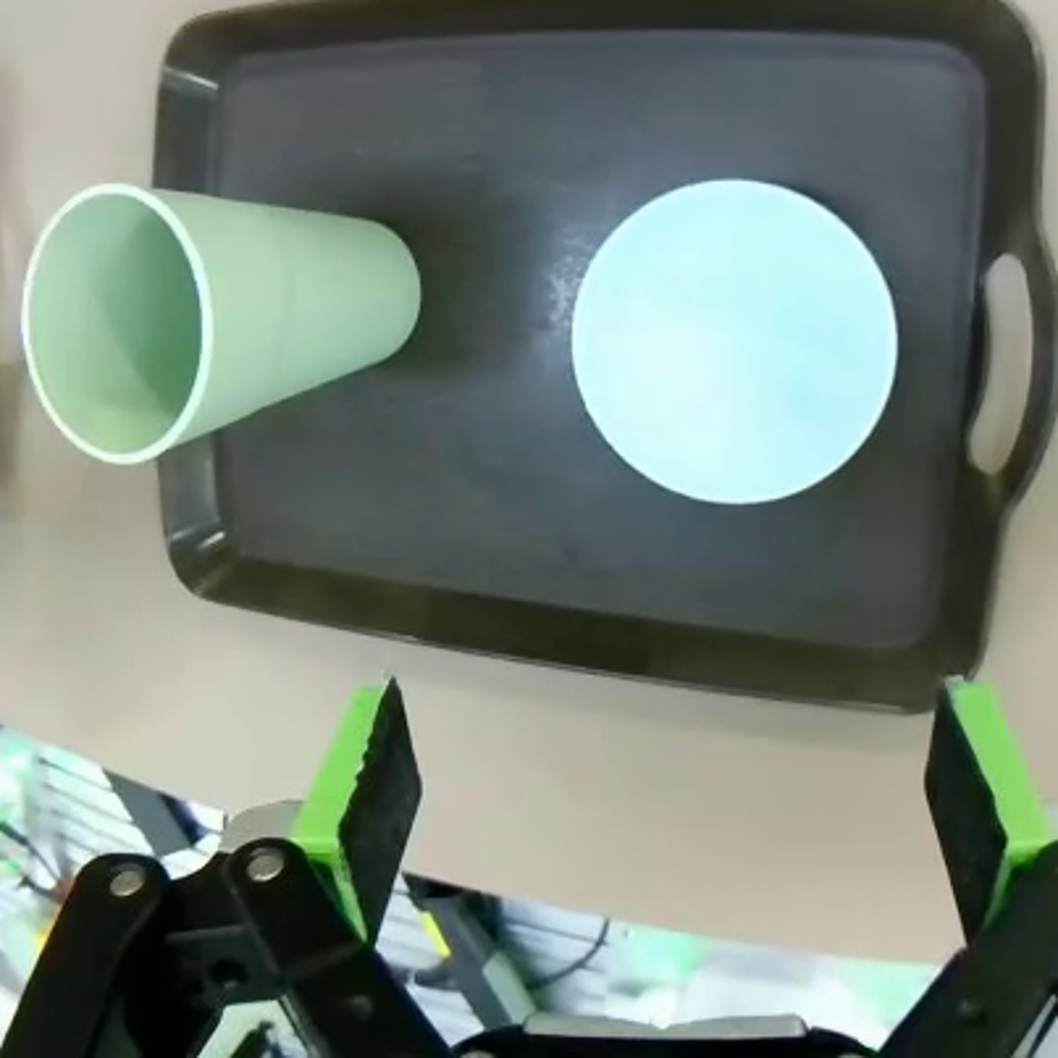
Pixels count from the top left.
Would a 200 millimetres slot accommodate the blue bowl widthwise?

Yes.

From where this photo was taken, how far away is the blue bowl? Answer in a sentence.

The photo places the blue bowl at a depth of 328 millimetres.

